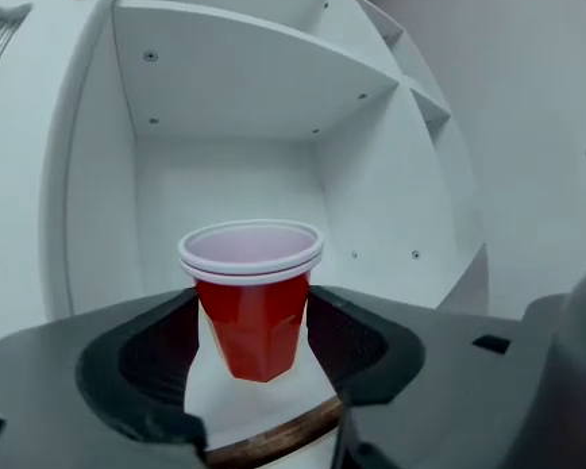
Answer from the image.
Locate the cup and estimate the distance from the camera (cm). (254, 310), 8 centimetres
